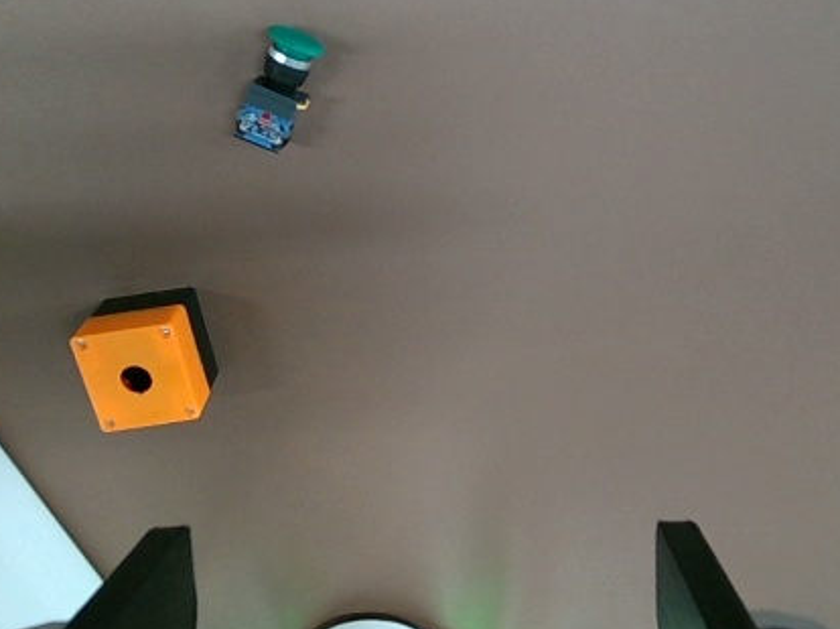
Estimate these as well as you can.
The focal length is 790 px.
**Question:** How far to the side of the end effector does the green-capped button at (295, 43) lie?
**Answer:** Left by 10.5 centimetres

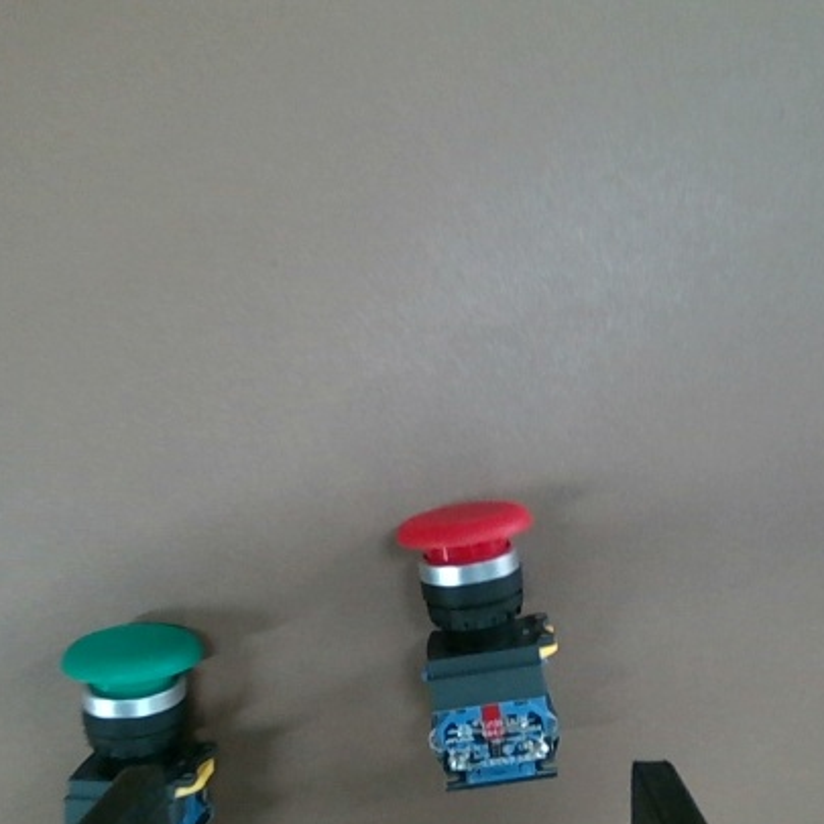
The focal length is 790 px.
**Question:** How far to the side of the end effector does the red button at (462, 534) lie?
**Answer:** Right by 1.4 centimetres

